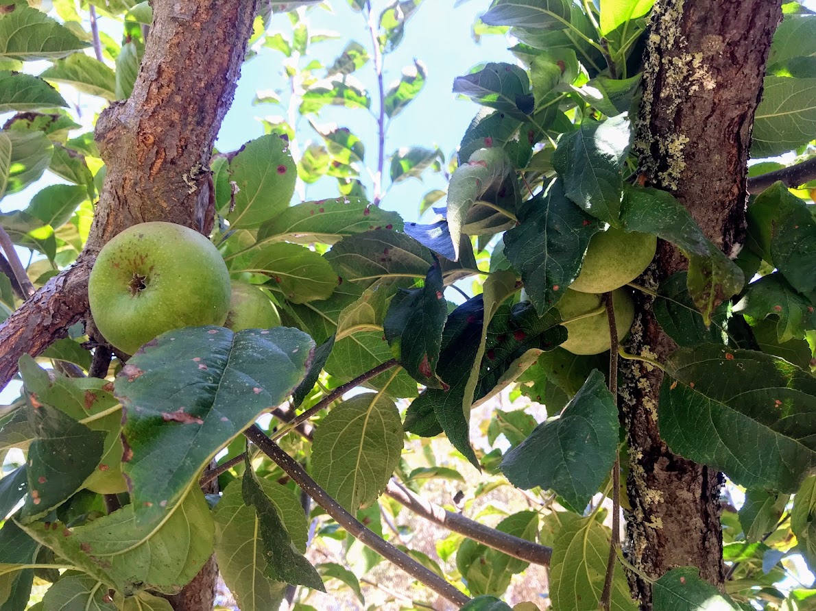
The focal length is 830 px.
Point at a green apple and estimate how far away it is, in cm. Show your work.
Position in the image: (157, 283)
Edge pixels: (91, 305), (223, 264)
Apparent size = sqrt((223 - 91)^2 + (305 - 264)^2) = 138 px
Real size ≈ 7.3 cm
Distance from the camera = focal length * real size / apparent size = 830 * 7.3 / 138 = 43.9 cm
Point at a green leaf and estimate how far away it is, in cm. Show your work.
Position in the image: (199, 401)
Edge pixels: (125, 473), (280, 327)
Apparent size = sqrt((280 - 125)^2 + (473 - 327)^2) = 213 px
Real size ≈ 8.7 cm
Distance from the camera = focal length * real size / apparent size = 830 * 8.7 / 213 = 33.9 cm
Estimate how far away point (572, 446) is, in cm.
39.5
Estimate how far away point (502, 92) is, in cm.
52.6
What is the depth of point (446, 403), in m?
0.45
